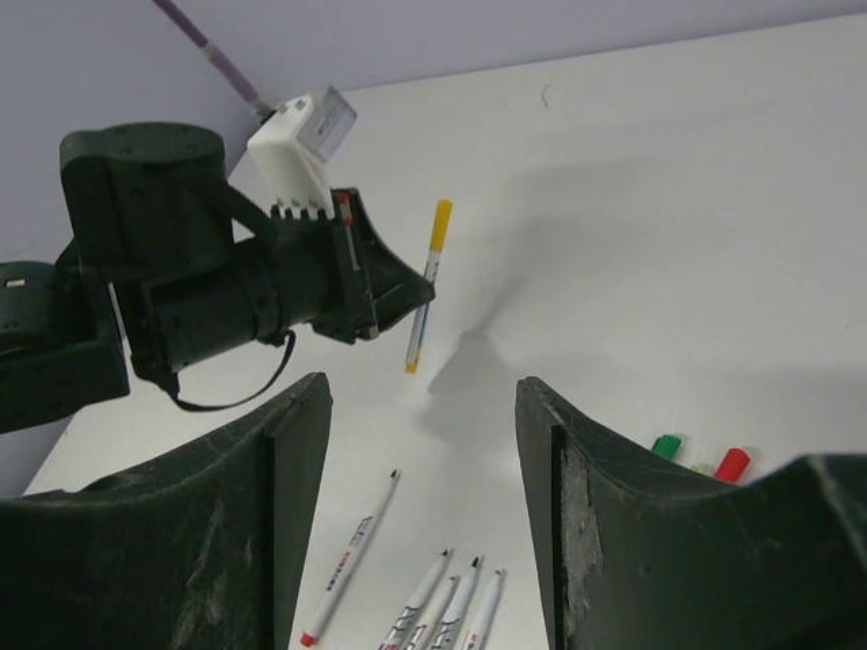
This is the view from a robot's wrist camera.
axial distance tip to the yellow cap @ (443, 209): 10.0 inches
sideways move to the pen @ (366, 528): left: 2.2 inches
the red cap @ (736, 461) sideways correction: right: 6.7 inches
the pen @ (366, 528) depth from viewpoint: 15.6 inches
end effector to the red cap @ (736, 461) axial: 2.0 inches
